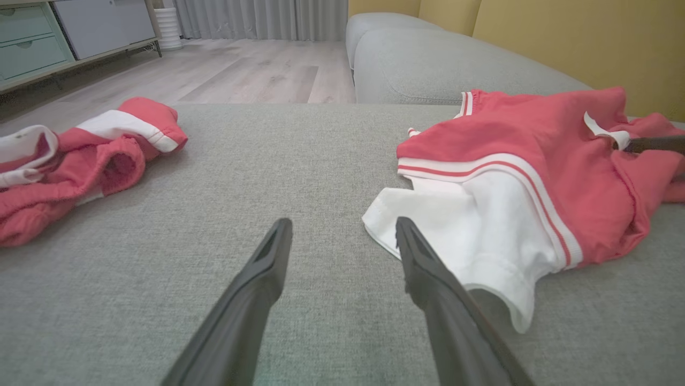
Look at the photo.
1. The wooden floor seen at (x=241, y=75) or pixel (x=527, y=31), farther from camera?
the wooden floor seen at (x=241, y=75)
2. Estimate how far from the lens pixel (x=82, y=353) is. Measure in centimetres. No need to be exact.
12 centimetres
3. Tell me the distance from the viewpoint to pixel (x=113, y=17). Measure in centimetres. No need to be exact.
174 centimetres
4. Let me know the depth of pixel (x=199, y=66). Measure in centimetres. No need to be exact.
206 centimetres
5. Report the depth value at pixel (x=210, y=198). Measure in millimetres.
193 millimetres
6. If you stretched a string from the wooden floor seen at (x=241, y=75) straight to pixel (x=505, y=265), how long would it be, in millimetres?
2131 millimetres
